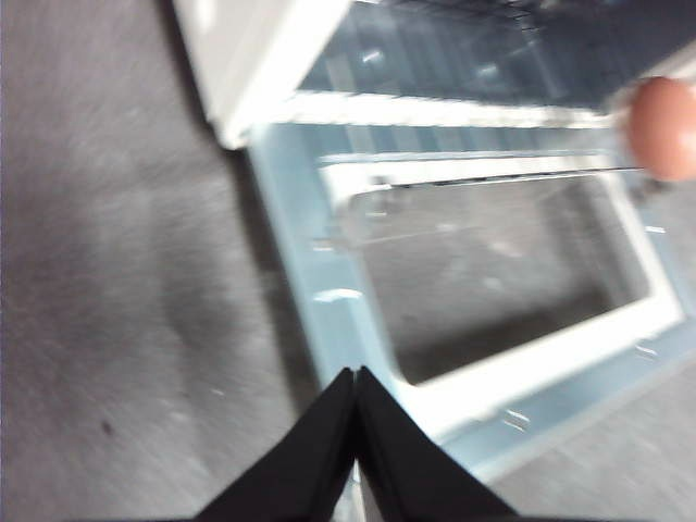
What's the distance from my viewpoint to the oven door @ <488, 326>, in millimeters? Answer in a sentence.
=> Seen from the camera, the oven door @ <488, 326> lies at a depth of 294 millimeters.
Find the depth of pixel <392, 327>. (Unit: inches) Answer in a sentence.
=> In this image, the depth of pixel <392, 327> is roughly 10.2 inches.
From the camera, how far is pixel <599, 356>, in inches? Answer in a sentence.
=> Along the camera's viewing axis, pixel <599, 356> is 10.6 inches out.
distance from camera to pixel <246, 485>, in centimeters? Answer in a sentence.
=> The z-distance from the camera to pixel <246, 485> is 7.5 centimeters.
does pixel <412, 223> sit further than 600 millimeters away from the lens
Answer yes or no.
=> no
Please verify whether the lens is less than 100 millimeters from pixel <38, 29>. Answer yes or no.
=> no
